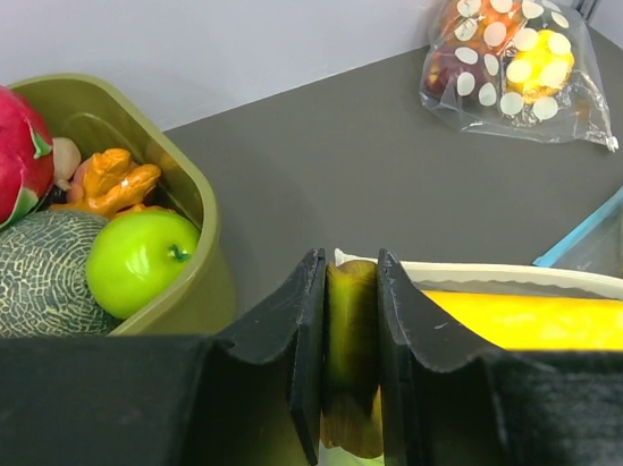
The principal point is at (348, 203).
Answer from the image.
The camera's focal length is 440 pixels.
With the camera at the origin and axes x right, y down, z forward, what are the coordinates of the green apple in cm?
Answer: (-13.4, 3.1, 28.7)
